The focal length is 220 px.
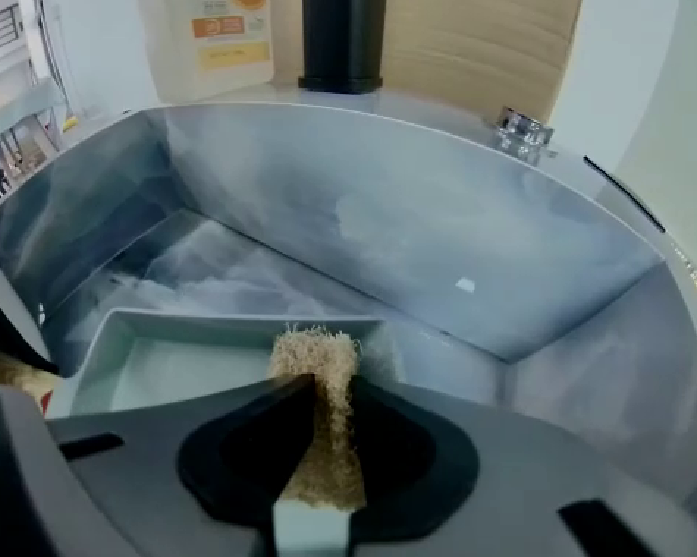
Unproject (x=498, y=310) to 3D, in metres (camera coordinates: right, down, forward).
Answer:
(0.093, 0.020, 0.124)

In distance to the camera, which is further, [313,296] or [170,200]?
[170,200]

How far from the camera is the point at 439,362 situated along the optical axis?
154mm

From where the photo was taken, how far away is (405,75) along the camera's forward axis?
15.1 centimetres

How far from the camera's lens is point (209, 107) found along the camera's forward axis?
113mm

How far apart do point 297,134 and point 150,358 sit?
7.33 inches

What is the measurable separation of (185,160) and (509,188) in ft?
0.852

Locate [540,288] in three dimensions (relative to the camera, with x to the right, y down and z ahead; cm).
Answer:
(10.3, 0.6, 9.8)

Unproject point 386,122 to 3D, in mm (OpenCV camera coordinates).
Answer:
(17, -67, 82)

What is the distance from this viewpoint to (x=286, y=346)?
0.129 m

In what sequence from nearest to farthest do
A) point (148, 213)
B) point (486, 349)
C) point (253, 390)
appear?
point (253, 390) < point (486, 349) < point (148, 213)

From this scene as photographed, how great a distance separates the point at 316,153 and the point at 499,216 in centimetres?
9.7

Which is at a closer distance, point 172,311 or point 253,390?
point 253,390

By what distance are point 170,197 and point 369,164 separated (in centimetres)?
27.0

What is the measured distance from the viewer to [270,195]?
0.499ft

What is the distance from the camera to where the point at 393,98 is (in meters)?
0.118

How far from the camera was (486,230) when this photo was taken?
3.74 inches

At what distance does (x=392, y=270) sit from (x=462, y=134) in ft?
0.296

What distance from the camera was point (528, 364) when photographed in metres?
0.133

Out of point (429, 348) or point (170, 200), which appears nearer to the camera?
point (429, 348)

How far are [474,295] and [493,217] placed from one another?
5.4 cm

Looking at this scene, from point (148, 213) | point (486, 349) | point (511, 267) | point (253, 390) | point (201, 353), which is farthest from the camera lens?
point (148, 213)

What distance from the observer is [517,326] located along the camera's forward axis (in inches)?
4.91
